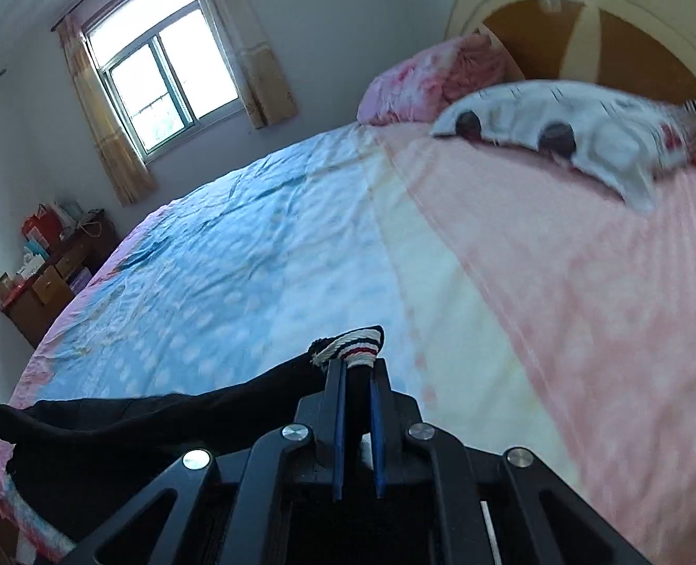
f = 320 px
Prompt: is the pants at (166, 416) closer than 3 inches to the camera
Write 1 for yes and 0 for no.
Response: 0

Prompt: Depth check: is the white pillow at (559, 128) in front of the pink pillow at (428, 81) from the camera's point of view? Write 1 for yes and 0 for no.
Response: 1

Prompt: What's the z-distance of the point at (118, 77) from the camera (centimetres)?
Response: Somewhere near 168.7 centimetres.

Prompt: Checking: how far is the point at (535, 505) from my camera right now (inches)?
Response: The depth is 1.8 inches.

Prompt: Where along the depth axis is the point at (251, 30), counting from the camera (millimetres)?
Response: About 1609 millimetres.

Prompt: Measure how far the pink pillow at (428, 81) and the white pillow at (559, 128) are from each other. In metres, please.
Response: Approximately 0.611 metres.

